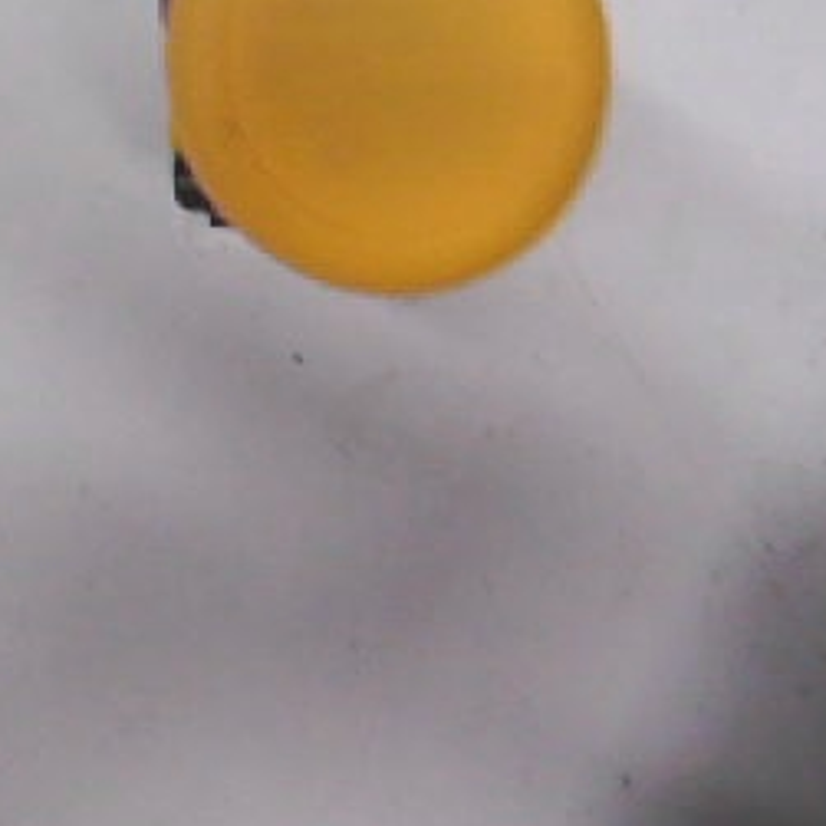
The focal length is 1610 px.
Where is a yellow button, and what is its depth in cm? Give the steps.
Position in the image: (386, 37)
Endpoints: (169, 62), (607, 62)
Apparent span = 607 - 169 = 438 px
Real span ~ 3.8 cm
Distance = focal length * real span / apparent span = 1610 * 3.8 / 438 = 14.0 cm
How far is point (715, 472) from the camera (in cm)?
22.3
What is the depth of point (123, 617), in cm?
21.6
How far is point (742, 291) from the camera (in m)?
0.221
